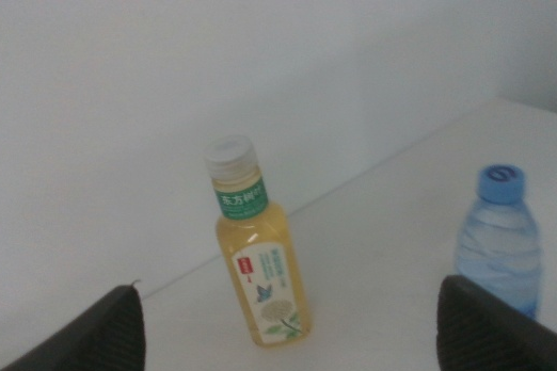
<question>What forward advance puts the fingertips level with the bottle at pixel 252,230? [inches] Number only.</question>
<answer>9.6</answer>
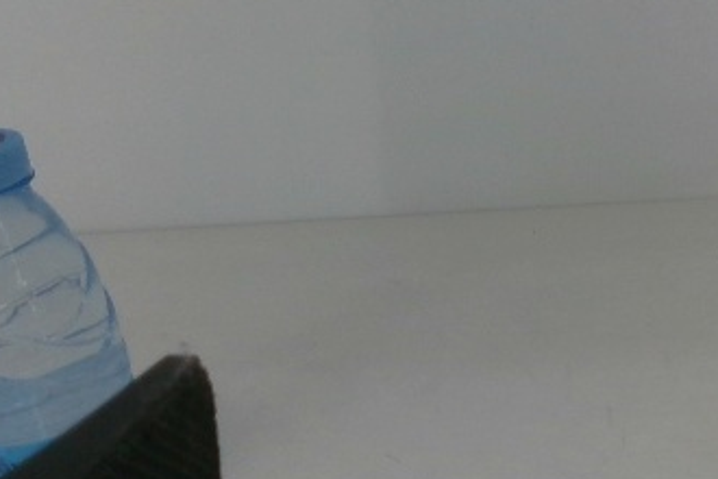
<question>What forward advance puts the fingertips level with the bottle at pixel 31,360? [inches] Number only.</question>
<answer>7.7</answer>
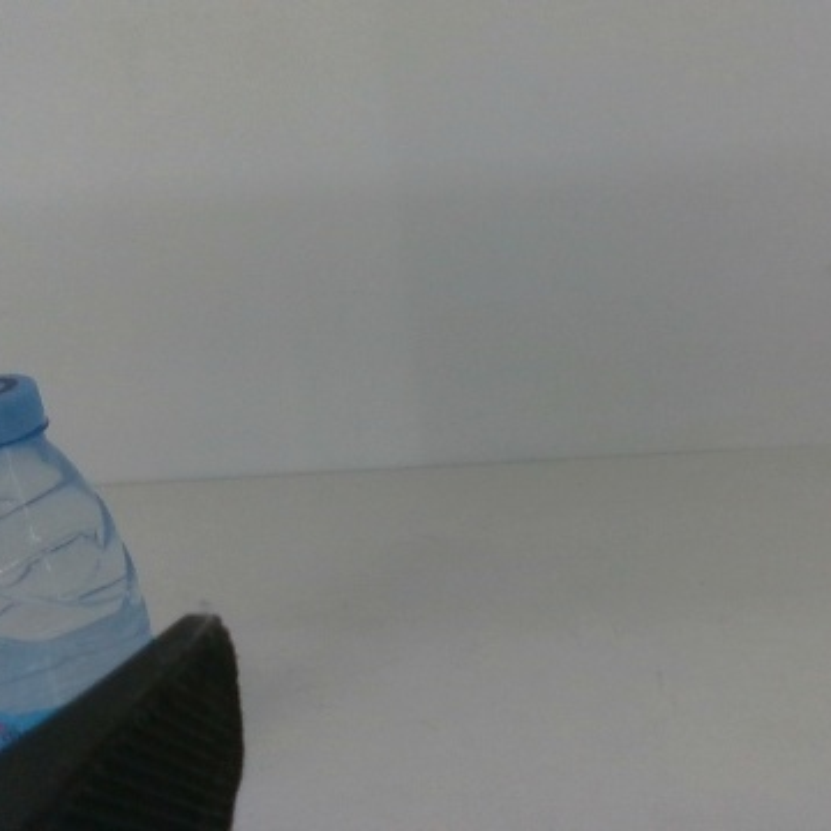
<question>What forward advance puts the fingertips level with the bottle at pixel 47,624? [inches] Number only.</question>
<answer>7.7</answer>
